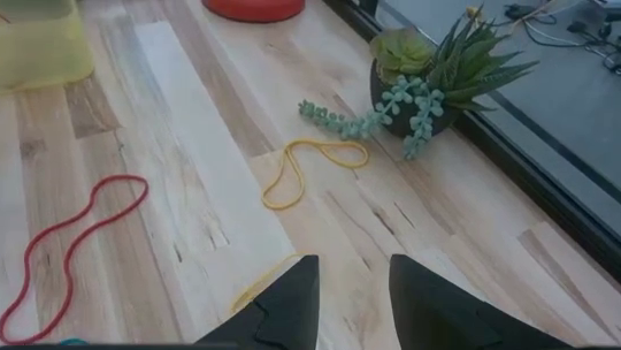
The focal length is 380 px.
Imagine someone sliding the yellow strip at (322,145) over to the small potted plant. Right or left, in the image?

Right

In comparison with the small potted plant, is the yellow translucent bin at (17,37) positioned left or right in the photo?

Left

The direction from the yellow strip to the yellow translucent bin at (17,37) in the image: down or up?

Up

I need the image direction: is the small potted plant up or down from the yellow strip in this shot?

Up

